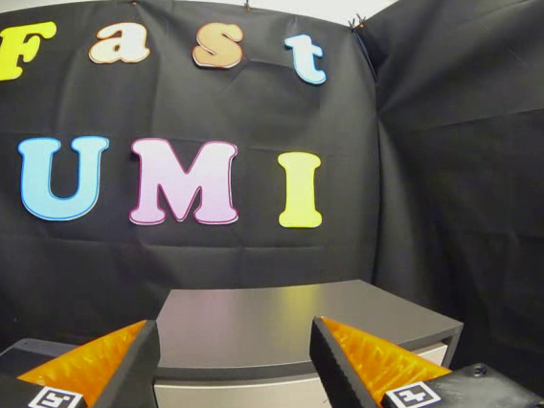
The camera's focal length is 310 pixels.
Say the depth of the spot at pixel x=252, y=405. -> about 10 in
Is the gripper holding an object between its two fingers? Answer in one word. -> No
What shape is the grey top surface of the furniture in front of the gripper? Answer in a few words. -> Flat and rectangular
Tell me how far into the scene the spot at pixel x=150, y=173 sits, measured from the camera. -> about 37 in
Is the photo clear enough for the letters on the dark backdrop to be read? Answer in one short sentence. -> Yes, the letters are clear enough to read.
